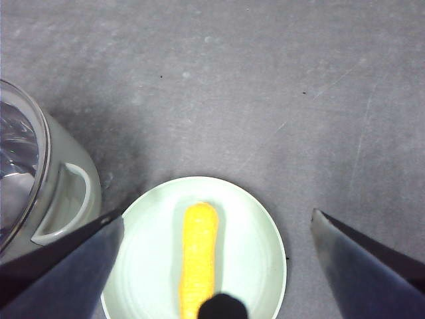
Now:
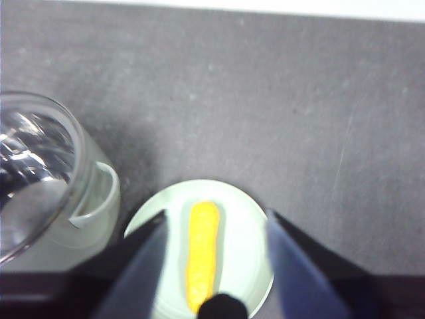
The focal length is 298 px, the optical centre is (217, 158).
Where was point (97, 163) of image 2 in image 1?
[65, 163]
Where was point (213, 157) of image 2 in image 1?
[210, 147]
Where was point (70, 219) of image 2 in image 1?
[33, 239]
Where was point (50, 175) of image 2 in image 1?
[18, 169]
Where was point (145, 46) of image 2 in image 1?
[130, 14]
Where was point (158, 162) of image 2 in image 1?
[146, 153]
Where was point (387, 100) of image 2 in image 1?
[411, 80]
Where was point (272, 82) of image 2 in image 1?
[278, 58]
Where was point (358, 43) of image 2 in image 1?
[377, 12]
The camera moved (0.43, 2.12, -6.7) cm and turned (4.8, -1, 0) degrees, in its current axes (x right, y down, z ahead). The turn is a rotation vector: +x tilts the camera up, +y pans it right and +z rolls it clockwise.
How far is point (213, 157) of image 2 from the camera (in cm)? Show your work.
Match in image 1: (210, 147)
Lens distortion: small
Corrected for the turn = (210, 147) rotated by (-4.8, 1, 0) degrees = (215, 172)
Parallax in y = 172 - 157 = 15 px
Pixels from centre = 172 - 158 = 14 px
Depth = (focal length × move down - pixels from centre × move ahead) / parallax = (298 × 2.12 - 14 × (-6.7)) / 15 = (631.76 - (-93.8)) / 15 = 725.56 / 15 = 48.4 cm
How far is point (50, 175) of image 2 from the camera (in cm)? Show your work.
Match in image 1: (18, 169)
Lens distortion: small
Corrected for the turn = (18, 169) rotated by (-4.8, 1, 0) degrees = (24, 194)
Parallax in x = 24 - 50 = -26 px
Pixels from centre = 24 - 217 = -193 px
Depth = (focal length × move right - pixels from centre × move ahead) / parallax = (298 × 0.43 - (-193) × (-6.7)) / (-26) = (128.14 - 1293.1) / (-26) = -1164.96 / (-26) = 44.8 cm
